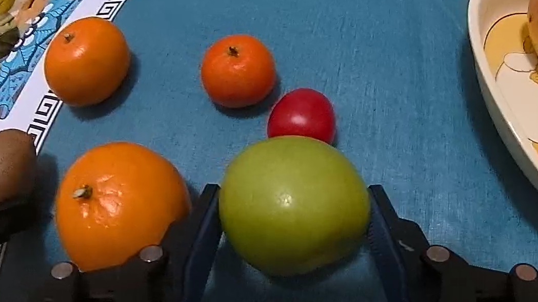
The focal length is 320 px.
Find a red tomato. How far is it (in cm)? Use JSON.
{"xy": [302, 115], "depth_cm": 13.2}
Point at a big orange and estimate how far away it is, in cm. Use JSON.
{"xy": [120, 205], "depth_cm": 9.3}
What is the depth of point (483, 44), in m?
0.168
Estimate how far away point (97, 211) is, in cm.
9.0
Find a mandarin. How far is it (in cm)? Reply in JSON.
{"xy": [238, 70], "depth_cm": 14.5}
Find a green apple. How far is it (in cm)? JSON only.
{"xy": [294, 205], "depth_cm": 8.8}
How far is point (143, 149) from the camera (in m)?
0.115
